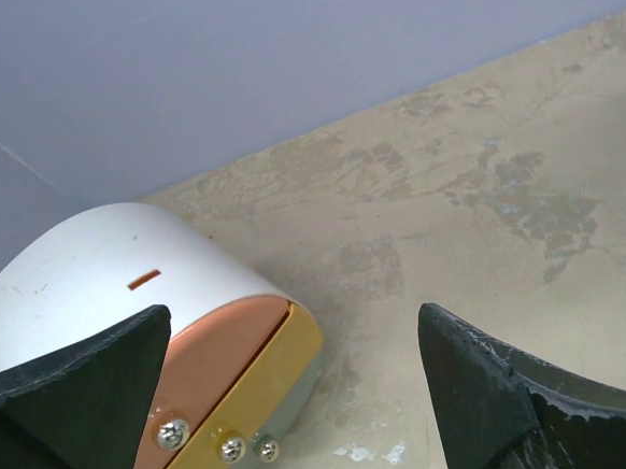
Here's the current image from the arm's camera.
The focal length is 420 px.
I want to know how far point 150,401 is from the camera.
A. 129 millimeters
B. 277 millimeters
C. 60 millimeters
A. 129 millimeters
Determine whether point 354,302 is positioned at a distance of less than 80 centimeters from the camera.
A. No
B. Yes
B. Yes
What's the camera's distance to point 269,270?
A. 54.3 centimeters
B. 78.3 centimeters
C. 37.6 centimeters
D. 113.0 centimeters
A. 54.3 centimeters
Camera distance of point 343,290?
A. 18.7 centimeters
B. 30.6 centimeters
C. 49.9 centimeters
C. 49.9 centimeters
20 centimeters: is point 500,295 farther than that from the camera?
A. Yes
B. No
A. Yes
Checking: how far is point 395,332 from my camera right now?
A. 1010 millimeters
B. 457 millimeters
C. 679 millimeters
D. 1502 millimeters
B. 457 millimeters
